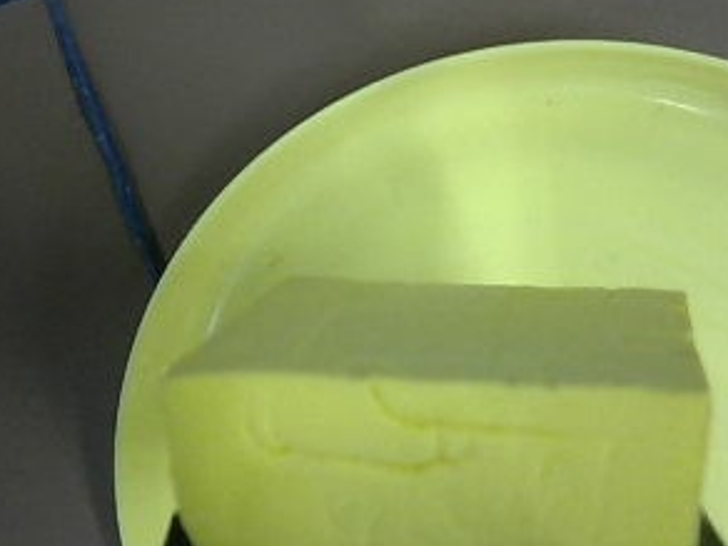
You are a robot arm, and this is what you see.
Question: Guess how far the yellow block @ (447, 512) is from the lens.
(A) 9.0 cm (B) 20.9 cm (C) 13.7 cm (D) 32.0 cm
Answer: (C) 13.7 cm

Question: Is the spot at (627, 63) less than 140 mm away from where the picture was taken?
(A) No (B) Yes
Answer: (A) No

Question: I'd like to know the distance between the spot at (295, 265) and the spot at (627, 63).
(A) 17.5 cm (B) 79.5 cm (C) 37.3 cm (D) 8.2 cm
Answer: (D) 8.2 cm

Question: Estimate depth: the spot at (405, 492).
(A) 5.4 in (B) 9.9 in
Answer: (A) 5.4 in

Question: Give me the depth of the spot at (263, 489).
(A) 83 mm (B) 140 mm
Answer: (B) 140 mm

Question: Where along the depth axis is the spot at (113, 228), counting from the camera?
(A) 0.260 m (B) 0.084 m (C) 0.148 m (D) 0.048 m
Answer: (A) 0.260 m

